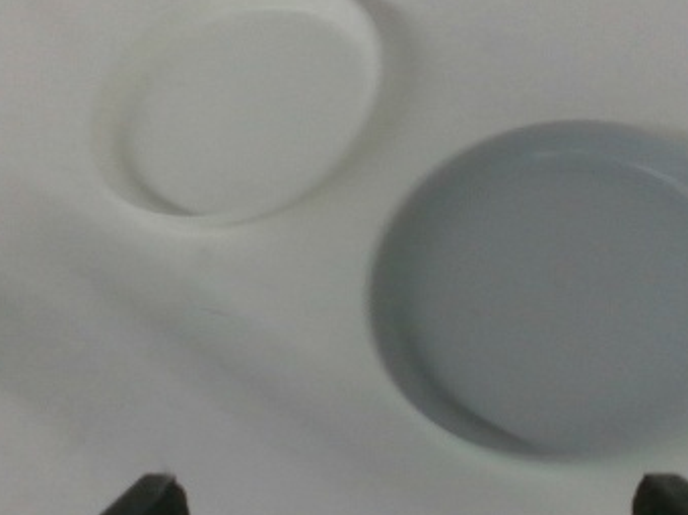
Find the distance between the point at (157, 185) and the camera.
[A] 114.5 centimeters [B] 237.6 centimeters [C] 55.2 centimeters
[C] 55.2 centimeters
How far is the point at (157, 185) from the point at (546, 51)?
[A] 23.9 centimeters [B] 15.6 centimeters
[A] 23.9 centimeters
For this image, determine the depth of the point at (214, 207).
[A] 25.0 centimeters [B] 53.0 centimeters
[B] 53.0 centimeters
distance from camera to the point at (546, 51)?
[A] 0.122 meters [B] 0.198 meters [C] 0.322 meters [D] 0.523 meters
[D] 0.523 meters
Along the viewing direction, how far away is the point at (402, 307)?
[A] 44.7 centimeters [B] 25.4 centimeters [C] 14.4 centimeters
[A] 44.7 centimeters
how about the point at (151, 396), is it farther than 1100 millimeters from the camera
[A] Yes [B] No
[B] No
